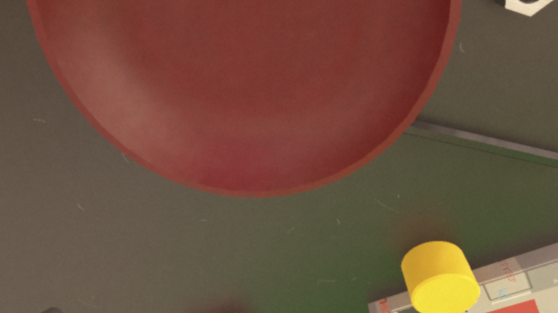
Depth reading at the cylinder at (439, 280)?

17.8 cm

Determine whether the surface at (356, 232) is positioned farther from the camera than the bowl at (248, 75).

yes

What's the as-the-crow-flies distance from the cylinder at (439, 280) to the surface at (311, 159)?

8.6 cm

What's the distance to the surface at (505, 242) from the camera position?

19.4 cm

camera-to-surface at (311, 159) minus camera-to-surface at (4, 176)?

-3.3 cm

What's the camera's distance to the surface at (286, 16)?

13.6 cm

